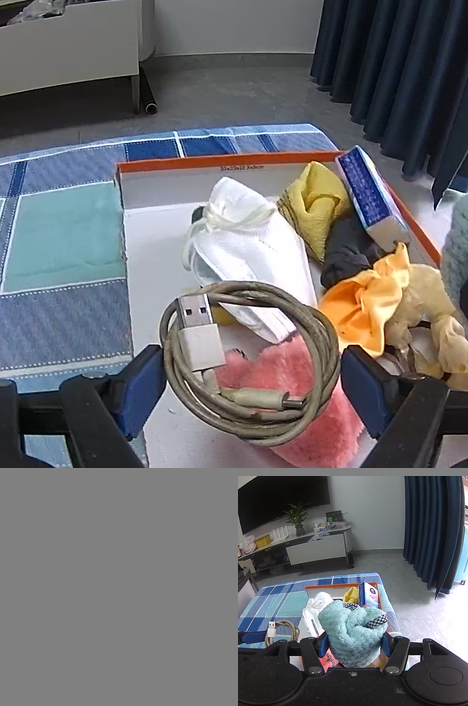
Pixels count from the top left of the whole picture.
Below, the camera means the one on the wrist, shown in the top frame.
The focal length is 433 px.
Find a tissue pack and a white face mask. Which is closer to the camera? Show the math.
Tissue pack: pixel (372, 204), depth ≈ 31.4 cm
White face mask: pixel (251, 261), depth ≈ 25.8 cm
Depths: 25.8 < 31.4
Closer to the camera: white face mask
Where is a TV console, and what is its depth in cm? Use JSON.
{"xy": [26, 47], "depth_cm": 96.1}
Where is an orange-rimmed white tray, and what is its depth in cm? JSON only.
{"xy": [164, 186], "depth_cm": 37.8}
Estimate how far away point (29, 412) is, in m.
0.09
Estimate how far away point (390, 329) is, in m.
0.28
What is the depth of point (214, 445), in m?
0.24
